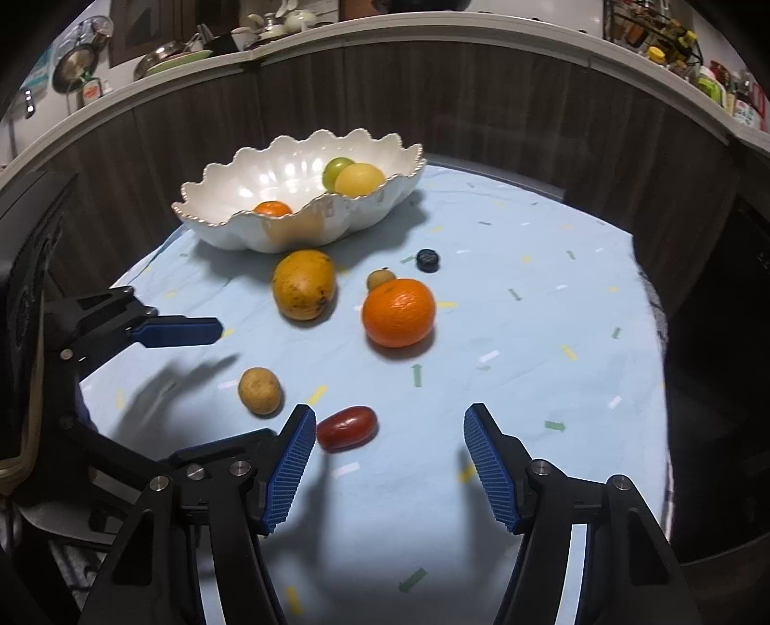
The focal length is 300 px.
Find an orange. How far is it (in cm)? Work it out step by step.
Location: (399, 311)
Edge pixels: (362, 312), (435, 312)
Apparent size = 435 - 362 = 73 px
True size ≈ 4.4 cm
Depth = focal length × true size / apparent size = 300 × 4.4 / 73 = 18.1 cm
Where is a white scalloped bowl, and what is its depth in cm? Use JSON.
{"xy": [287, 170], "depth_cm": 37.0}
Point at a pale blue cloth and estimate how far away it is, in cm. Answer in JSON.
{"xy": [538, 283], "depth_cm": 23.5}
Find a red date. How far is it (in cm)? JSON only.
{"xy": [349, 428], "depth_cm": 14.1}
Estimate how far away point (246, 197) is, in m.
0.34
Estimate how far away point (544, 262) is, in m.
0.26
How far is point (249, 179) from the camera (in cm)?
34.4
